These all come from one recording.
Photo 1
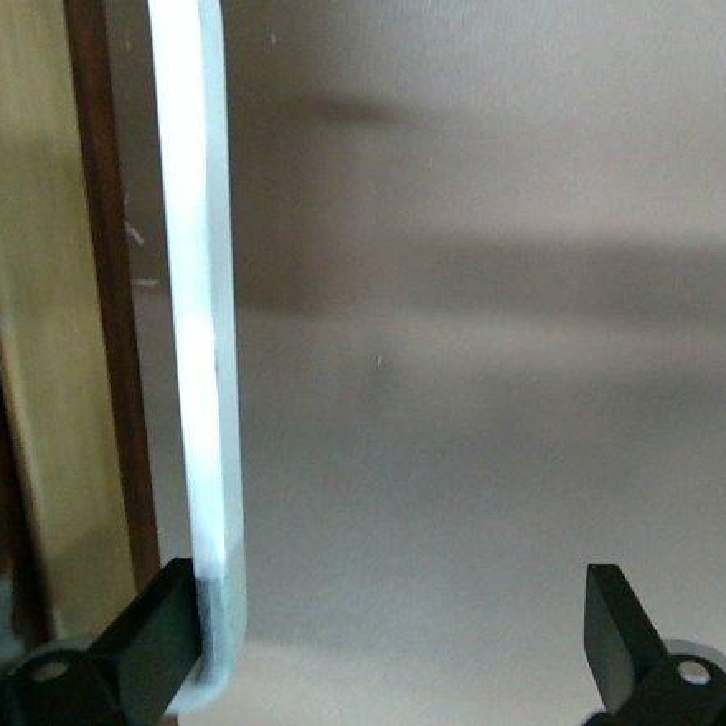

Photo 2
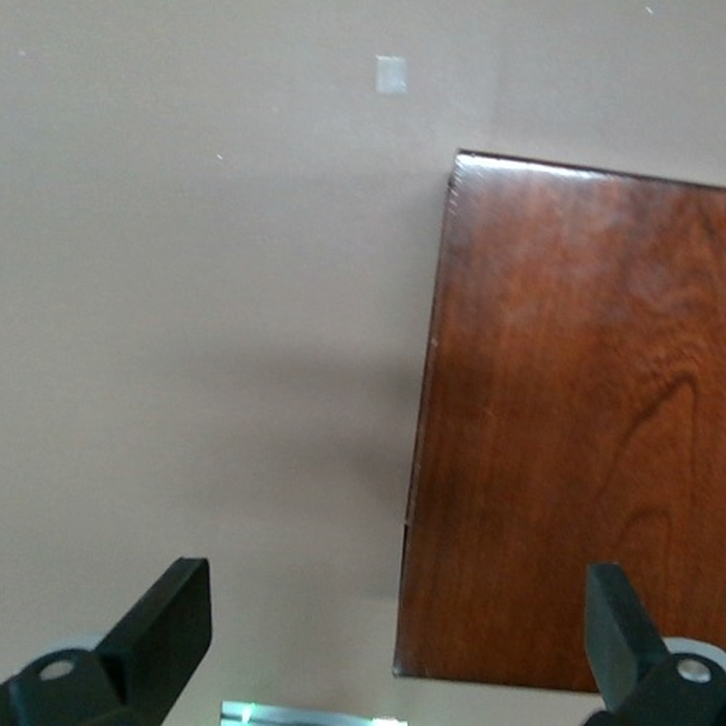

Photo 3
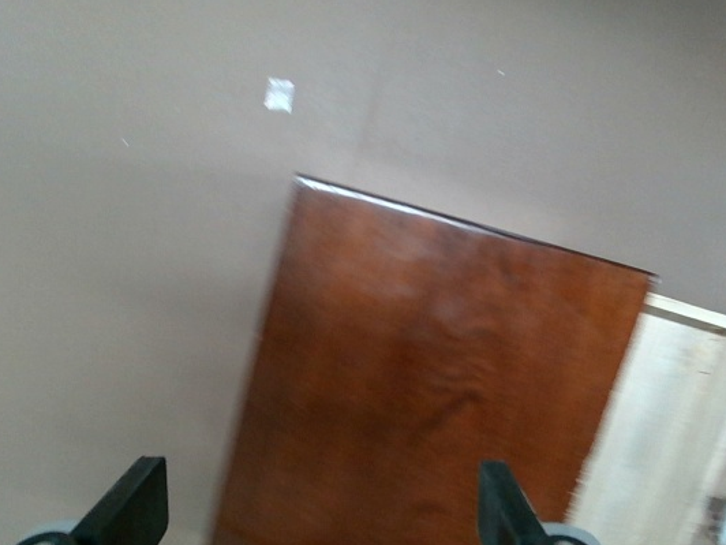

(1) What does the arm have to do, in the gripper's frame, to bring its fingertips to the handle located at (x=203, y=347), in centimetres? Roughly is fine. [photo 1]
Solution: Shift 3 cm to the left, 6 cm up and 4 cm back.
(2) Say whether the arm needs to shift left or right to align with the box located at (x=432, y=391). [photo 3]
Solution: Easy: right.
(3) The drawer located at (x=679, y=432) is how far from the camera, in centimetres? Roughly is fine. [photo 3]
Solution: Estimated at 48 cm.
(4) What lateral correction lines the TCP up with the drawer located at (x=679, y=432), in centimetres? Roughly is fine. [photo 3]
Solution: Approximately 30 cm to the right.
